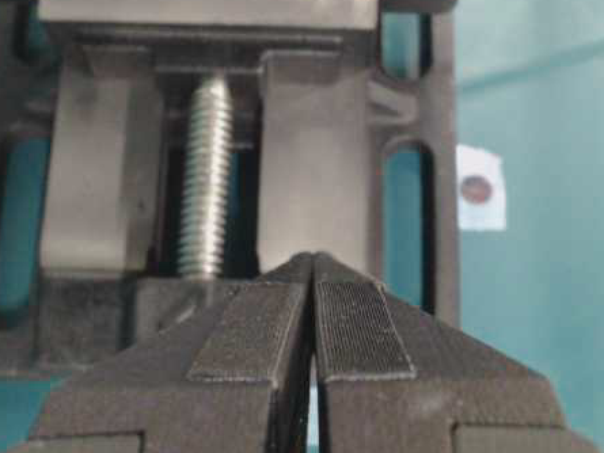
Could you estimate how far the dotted sticker is from the camera? Don't guess: give null if it isn't shown.
Answer: 29.5 centimetres
What is the depth value of the spot at pixel (534, 172)?
Answer: 29.8 centimetres
From this vantage point, how far off is the spot at pixel (383, 224)?
Answer: 28.5 centimetres
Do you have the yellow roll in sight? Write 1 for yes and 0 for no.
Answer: 0
